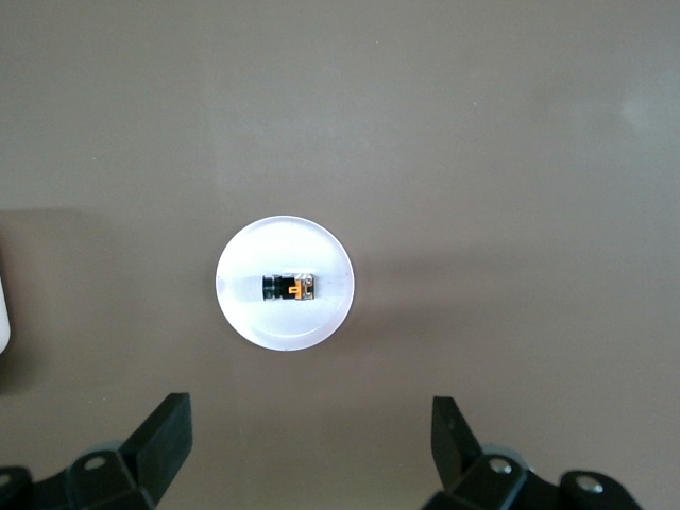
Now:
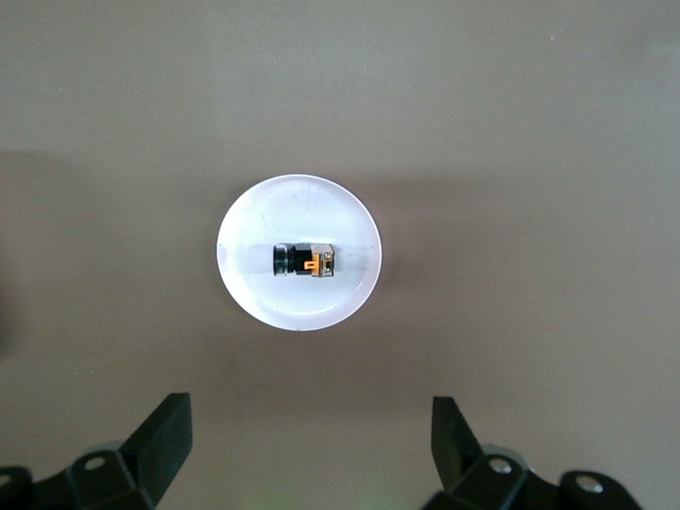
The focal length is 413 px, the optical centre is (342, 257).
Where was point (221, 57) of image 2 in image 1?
[219, 129]
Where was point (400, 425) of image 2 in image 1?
[383, 440]
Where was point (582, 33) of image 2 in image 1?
[498, 99]
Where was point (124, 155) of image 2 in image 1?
[141, 207]
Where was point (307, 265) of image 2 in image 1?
[291, 289]
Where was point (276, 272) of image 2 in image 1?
[265, 297]
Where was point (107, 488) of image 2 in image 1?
on the gripper
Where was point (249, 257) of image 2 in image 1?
[243, 288]
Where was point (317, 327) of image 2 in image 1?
[302, 347]
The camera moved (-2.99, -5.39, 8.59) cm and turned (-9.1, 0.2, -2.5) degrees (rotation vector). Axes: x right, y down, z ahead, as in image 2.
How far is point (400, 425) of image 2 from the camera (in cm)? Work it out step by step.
Same point in image 1: (383, 440)
Lens distortion: small
With the camera's turn undone = (383, 440) rotated by (9.1, -0.2, 2.5) degrees = (373, 368)
Shift in y = 368 - 425 = -57 px
Pixels from centre = 368 - 257 = 111 px
Depth = (focal length × move down - pixels from centre × move ahead) / shift = (413 × (-5.39) - 111 × 8.59) / (-57) = (-2226.07 - 953.49) / (-57) = -3179.56 / (-57) = 55.8 cm
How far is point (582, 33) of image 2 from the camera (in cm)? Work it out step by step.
Same point in image 1: (498, 99)
Lens distortion: small
With the camera's turn undone = (498, 99) rotated by (9.1, -0.2, 2.5) degrees = (517, 26)
Shift in x = 517 - 582 = -65 px
Pixels from centre = 517 - 342 = 175 px
Depth = (focal length × move right - pixels from centre × move ahead) / shift = (413 × (-2.99) - 175 × 8.59) / (-65) = (-1234.87 - 1503.25) / (-65) = -2738.12 / (-65) = 42.1 cm
